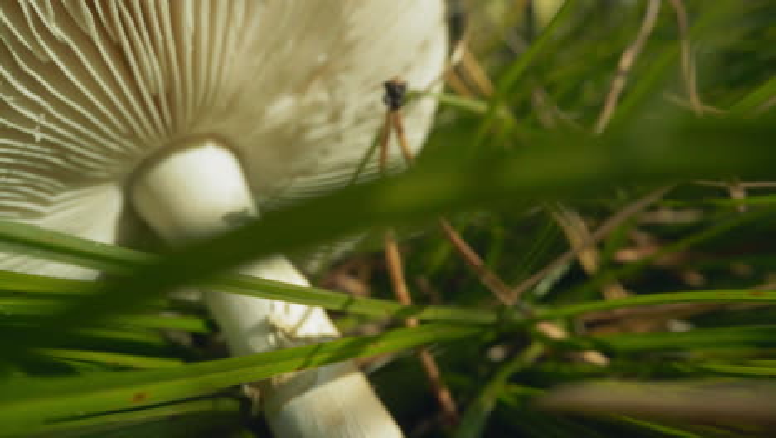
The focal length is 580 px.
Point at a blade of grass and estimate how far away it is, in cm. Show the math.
Pixel: (110, 359)
Opposite edges: (32, 350), (181, 364)
Size in the image = √((181 − 32)² + (364 − 350)²) = 150 px
True size ≈ 2.1 cm
Depth = focal length × true size / size in the image = 580 × 2.1 / 150 = 8.1 cm
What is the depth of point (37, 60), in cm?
8.1
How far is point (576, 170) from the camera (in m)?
0.04
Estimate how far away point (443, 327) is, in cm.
8.7
